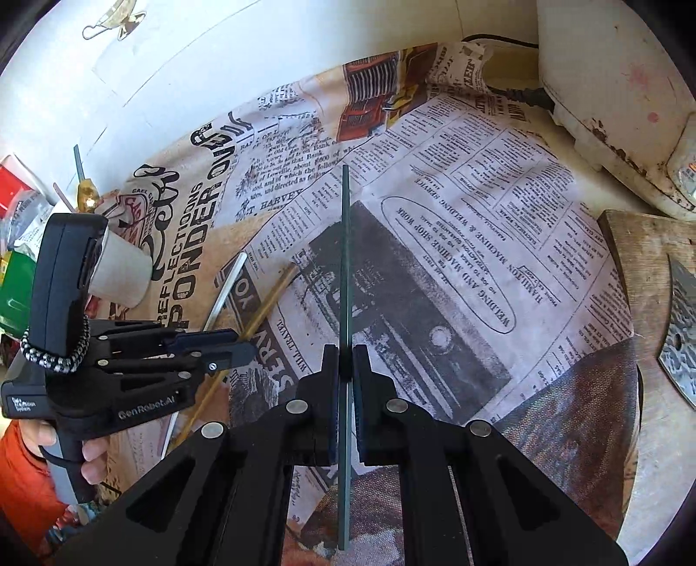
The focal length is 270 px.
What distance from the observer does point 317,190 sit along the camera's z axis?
234mm

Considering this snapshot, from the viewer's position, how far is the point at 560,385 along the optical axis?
0.373ft

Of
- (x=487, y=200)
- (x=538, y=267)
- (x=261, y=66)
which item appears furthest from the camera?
(x=261, y=66)

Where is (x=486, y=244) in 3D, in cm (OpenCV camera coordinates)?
(9.9, -3.0, 16.3)

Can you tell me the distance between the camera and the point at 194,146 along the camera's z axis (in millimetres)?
301

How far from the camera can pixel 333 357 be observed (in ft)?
0.363

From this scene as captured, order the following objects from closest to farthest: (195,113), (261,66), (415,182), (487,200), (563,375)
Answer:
(563,375) < (487,200) < (415,182) < (261,66) < (195,113)

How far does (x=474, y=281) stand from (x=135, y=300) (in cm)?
38.4

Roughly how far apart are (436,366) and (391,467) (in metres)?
0.069

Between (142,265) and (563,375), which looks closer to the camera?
(563,375)

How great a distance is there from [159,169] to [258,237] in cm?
27.3

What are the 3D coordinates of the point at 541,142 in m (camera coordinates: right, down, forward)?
(0.185, -0.134, 0.168)

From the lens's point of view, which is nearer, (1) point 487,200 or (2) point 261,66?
(1) point 487,200

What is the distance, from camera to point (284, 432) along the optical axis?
0.069 metres

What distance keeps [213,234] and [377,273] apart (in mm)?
192

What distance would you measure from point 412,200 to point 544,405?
0.566ft

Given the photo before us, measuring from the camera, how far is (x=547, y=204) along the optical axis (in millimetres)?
150

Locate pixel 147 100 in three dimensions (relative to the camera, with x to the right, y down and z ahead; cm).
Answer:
(-27.4, -26.6, 23.4)

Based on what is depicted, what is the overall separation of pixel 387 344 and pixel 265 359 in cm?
9.1

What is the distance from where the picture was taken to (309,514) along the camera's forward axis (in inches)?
5.43

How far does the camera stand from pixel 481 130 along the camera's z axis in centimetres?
19.5

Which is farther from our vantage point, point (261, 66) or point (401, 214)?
point (261, 66)

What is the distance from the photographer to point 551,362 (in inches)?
4.76
